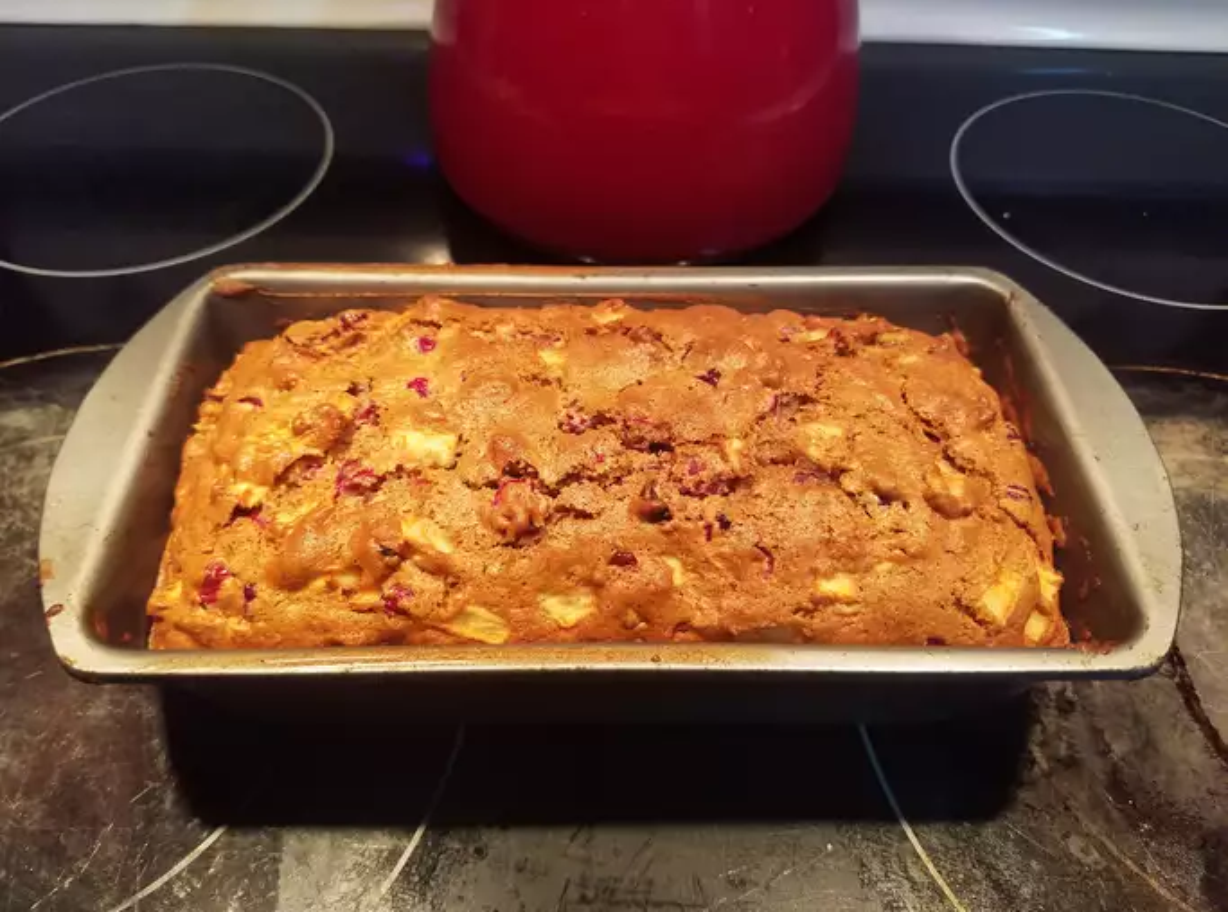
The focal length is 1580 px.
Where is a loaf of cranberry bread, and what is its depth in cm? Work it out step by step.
Pixel: (603, 484)
Opposite edges: (178, 484), (1034, 491)
Apparent size = sqrt((1034 - 178)**2 + (491 - 484)**2) = 856 px
Physical size ~ 22.2 cm
Depth = focal length * physical size / apparent size = 1580 * 22.2 / 856 = 41.0 cm
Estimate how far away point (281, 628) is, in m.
0.390
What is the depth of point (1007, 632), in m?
0.393
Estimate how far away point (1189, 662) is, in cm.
43.2
